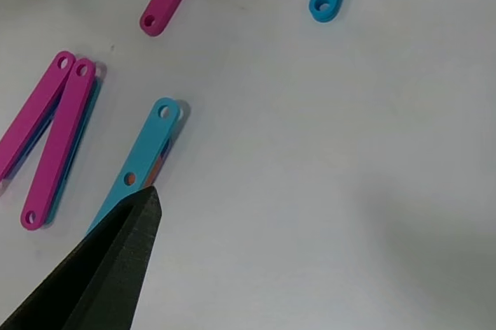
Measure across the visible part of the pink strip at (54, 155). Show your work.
Actual size ≈ 12.8 cm
Edge pixels: (30, 229), (87, 59)
Size in the image = √((87 − 30)² + (229 − 59)²) = 179 px
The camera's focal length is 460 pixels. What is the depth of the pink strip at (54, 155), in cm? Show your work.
Distance = focal length × actual size ÷ size in the image = 460 × 12.8 ÷ 179 = 32.9 cm
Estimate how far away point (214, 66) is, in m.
0.308
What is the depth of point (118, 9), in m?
0.343
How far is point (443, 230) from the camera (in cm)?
24.7
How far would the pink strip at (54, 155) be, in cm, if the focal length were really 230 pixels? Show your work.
Distance = focal length × actual size ÷ size in the image = 230 × 12.8 ÷ 179 = 16.4 cm
